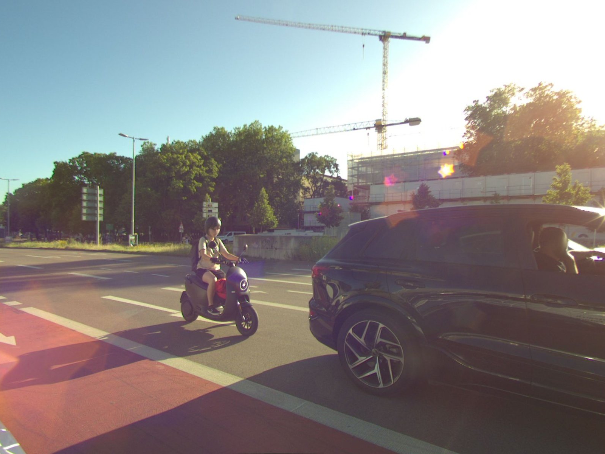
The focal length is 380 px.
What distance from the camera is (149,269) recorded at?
14708 millimetres

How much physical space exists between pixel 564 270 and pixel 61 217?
88.2m

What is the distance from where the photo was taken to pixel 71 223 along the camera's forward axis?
222ft

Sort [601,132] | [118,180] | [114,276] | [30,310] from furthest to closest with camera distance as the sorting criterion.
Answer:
[118,180]
[601,132]
[114,276]
[30,310]

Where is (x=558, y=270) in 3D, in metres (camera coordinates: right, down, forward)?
(1.82, 0.30, 2.82)

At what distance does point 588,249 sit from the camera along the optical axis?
12.8 ft

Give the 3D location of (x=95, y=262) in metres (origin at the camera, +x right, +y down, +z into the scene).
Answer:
(-10.64, 1.75, 18.71)

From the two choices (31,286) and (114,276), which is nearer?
(31,286)

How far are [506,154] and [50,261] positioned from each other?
52584mm

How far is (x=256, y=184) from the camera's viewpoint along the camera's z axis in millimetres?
79238

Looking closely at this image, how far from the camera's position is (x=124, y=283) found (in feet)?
34.8

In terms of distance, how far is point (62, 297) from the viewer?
8.42 metres

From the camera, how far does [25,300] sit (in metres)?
8.11

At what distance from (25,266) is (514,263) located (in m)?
20.1

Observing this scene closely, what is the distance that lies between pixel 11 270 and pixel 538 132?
182ft

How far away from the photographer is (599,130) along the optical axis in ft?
189

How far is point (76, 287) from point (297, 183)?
71005 millimetres

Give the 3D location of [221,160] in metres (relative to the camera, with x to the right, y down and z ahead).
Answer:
(-15.59, -12.19, 70.59)

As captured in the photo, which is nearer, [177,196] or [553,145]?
[553,145]

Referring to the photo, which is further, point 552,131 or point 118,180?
point 118,180

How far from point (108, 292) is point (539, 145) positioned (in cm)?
6017

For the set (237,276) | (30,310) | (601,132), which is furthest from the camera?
(601,132)

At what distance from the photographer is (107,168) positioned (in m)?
73.7
